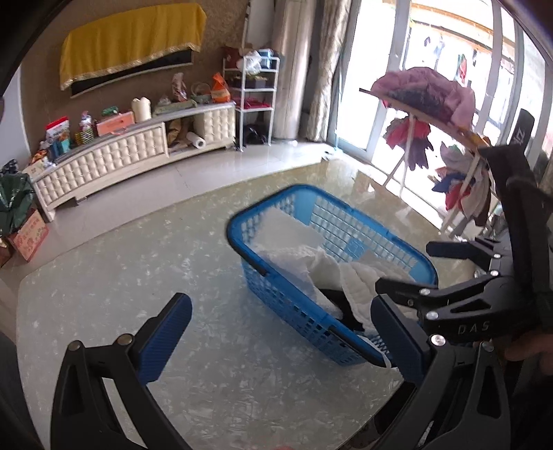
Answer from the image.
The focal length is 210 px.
how far is point x=316, y=224 from point x=245, y=257 in real life
(in centimeters) Digits only. 17.6
Which is closest to the camera between point x=139, y=282 and point x=243, y=182? point x=139, y=282
Which one is more distant from the lens: point x=245, y=257 or point x=364, y=197? point x=364, y=197
Of point x=316, y=224 and point x=243, y=226, which one is farther from the camera? point x=316, y=224
How far off is point x=173, y=70 from whoever took this picture in centimeters? Digits only. 114.7
